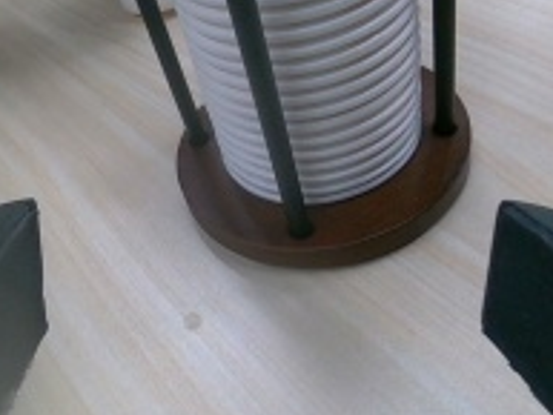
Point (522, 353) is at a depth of 9 centimetres.
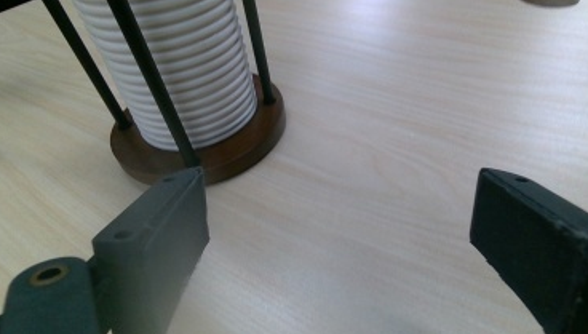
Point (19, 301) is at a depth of 5 centimetres.
